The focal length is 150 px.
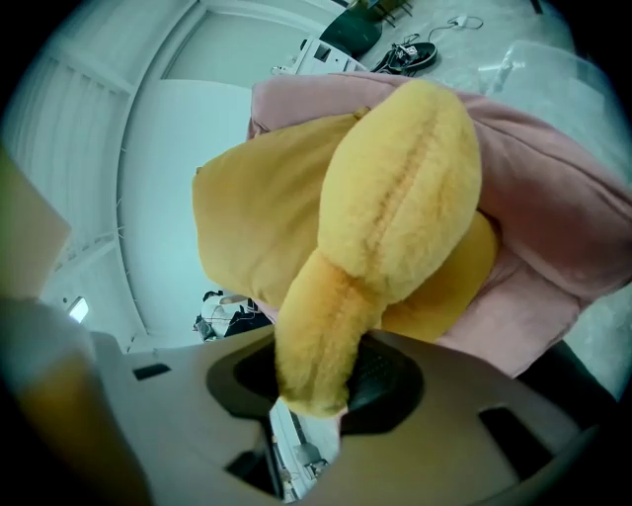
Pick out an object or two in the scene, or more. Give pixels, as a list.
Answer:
- fluffy yellow pillow (395,198)

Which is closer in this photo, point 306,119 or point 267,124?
point 306,119

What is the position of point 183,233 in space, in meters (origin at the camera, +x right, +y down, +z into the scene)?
(-1.690, -0.189, 1.510)

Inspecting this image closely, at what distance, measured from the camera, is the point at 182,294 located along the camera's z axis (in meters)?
1.738

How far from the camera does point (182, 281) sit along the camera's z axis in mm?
1688

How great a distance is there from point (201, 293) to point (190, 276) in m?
0.320

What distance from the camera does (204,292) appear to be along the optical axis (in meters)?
1.874

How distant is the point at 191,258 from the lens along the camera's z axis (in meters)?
1.649

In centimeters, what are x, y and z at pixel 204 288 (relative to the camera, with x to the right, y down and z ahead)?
(-164.2, 58.4, 185.5)

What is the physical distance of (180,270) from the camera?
5.364 ft

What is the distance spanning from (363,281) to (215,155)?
2.028 m

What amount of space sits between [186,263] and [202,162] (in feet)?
4.338

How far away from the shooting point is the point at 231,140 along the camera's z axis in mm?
1342

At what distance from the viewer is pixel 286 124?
0.267 meters

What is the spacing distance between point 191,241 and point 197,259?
25.9 centimetres

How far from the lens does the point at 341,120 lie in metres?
0.208
